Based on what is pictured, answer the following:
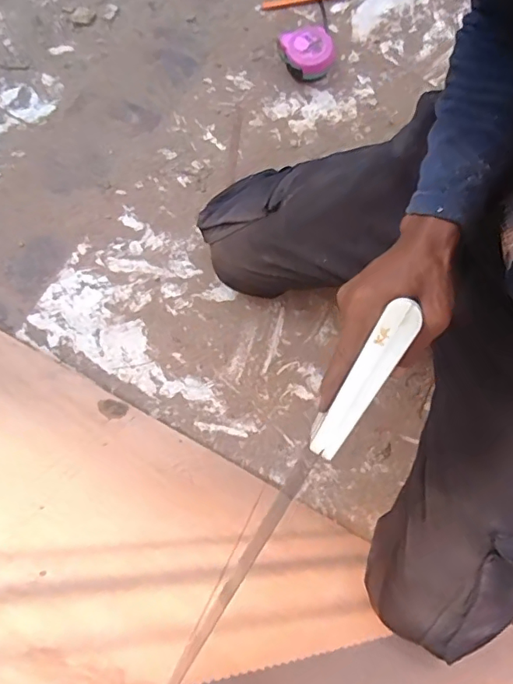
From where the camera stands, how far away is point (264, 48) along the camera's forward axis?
841 mm

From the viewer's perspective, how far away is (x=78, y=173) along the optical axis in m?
0.824

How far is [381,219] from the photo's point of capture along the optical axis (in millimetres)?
577

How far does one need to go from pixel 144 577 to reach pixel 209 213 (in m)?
0.452

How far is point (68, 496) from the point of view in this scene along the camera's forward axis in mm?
598

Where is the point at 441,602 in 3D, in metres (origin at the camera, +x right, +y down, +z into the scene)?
(0.188, 0.263, 0.537)

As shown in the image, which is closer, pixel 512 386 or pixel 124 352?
pixel 512 386

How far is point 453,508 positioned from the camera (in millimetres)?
526

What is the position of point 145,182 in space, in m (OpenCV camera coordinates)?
(-0.173, -0.251, 0.825)

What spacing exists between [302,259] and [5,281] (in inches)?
18.51

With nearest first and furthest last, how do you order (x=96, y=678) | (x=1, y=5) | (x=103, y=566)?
(x=96, y=678), (x=103, y=566), (x=1, y=5)

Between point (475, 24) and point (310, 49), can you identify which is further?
point (310, 49)

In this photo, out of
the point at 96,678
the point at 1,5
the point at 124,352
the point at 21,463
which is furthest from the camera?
the point at 1,5

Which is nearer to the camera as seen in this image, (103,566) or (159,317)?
(103,566)

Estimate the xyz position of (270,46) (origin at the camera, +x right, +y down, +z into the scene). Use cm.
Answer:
(2.3, -48.9, 84.3)

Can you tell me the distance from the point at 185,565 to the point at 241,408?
241 mm

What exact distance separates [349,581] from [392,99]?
71.0 centimetres

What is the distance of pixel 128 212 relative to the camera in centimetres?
81.8

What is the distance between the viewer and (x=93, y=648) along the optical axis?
48.3 centimetres

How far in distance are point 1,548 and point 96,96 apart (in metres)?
0.666

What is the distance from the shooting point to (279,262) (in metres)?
0.647

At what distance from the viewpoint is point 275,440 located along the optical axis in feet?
2.493

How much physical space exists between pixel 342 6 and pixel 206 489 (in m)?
0.792
